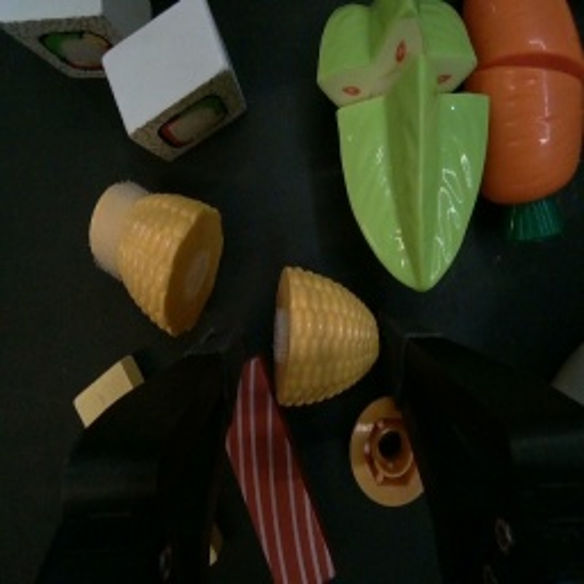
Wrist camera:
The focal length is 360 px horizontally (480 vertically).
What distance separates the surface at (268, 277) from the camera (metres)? approximately 0.155 metres
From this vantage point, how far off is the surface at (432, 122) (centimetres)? approximately 10.8 centimetres
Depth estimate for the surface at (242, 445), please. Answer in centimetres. approximately 14.4 centimetres
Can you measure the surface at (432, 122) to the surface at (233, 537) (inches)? approximately 5.9 inches
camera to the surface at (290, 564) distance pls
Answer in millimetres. approximately 145 millimetres
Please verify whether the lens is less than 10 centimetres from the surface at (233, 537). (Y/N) N
